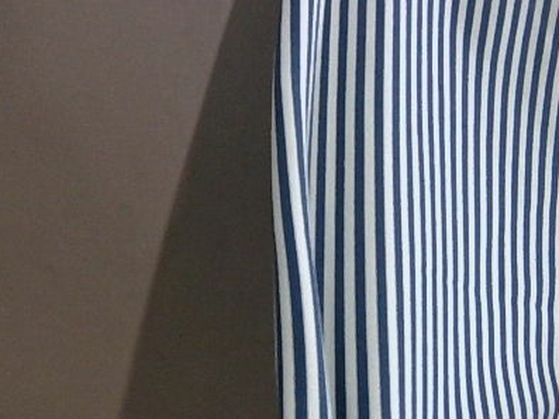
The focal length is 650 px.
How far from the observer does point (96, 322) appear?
239 mm

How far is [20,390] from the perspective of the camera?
235 mm

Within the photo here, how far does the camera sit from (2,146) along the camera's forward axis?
0.240 m

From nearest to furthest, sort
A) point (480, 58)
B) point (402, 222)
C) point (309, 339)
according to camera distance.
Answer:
point (309, 339) → point (402, 222) → point (480, 58)

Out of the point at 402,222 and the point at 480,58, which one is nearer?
the point at 402,222

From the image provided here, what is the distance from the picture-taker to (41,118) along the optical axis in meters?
0.242

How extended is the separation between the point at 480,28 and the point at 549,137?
52 millimetres

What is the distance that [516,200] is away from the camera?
260 mm

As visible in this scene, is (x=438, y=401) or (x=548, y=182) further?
(x=548, y=182)

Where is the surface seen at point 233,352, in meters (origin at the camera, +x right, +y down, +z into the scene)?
(-0.017, 0.054, 0.244)

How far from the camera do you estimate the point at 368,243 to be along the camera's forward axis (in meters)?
0.223

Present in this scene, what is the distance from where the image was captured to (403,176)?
235mm

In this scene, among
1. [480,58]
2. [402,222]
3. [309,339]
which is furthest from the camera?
[480,58]

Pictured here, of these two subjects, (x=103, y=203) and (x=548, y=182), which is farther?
(x=548, y=182)

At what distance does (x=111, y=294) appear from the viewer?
0.789 feet

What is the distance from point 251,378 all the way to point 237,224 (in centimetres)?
5.9

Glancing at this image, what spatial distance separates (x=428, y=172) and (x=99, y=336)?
136 millimetres

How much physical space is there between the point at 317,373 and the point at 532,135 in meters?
0.152

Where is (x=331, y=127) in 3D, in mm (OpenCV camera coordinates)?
(18, -29, 231)

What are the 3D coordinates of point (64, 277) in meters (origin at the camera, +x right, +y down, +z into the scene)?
(-0.079, 0.025, 0.239)

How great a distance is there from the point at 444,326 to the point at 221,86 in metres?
0.122

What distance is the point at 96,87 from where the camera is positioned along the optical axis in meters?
0.245
